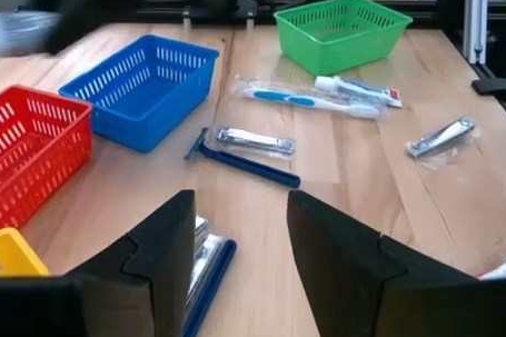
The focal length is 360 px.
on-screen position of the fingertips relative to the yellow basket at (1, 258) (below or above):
Above.
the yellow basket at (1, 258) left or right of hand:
Left.
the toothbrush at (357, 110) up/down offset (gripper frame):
1.8 inches down.
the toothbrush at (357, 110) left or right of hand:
Right.
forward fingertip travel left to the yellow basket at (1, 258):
4.0 inches.
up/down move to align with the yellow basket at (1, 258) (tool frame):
3.8 inches down.
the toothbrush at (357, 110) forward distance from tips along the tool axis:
11.7 inches.
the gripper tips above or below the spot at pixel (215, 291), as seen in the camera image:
Above.
